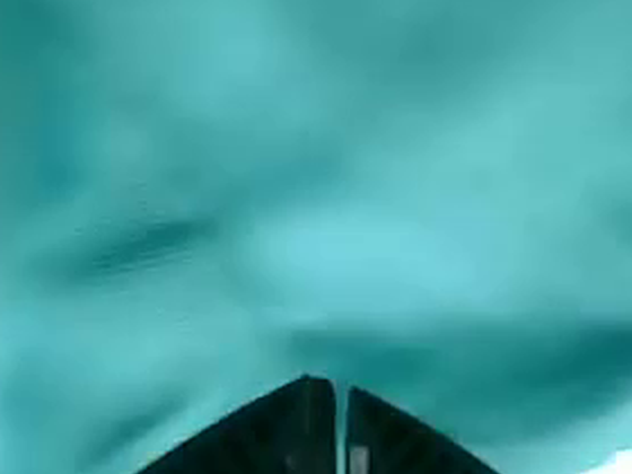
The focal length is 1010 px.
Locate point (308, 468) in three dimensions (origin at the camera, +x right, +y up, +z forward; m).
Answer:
(-0.001, -0.029, 0.126)

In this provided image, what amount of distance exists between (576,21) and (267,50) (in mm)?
43

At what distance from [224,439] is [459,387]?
5.3 centimetres

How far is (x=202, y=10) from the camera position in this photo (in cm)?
14.5

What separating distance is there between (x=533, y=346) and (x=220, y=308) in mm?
51

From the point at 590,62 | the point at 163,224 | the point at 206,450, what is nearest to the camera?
the point at 206,450

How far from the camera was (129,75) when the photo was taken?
0.496 ft

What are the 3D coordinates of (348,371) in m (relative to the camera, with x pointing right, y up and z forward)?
(0.005, -0.022, 0.166)

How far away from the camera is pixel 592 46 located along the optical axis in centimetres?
13.9

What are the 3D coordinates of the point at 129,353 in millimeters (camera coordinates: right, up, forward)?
(-31, -19, 171)

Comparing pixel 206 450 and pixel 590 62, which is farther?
pixel 590 62

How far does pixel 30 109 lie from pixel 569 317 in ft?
0.29

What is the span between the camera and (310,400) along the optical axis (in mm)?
132

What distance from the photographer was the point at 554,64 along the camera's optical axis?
14.1cm

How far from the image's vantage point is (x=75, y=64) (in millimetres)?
152

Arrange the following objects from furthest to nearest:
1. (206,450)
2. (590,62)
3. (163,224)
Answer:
(163,224), (590,62), (206,450)

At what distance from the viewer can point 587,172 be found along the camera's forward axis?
147 millimetres

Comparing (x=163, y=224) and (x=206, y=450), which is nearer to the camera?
(x=206, y=450)

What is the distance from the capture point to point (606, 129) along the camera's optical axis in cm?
14.4

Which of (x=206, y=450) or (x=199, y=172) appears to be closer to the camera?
(x=206, y=450)

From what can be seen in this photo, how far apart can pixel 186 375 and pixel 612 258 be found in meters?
0.07

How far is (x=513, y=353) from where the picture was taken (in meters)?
0.16

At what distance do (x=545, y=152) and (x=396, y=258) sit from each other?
0.092ft
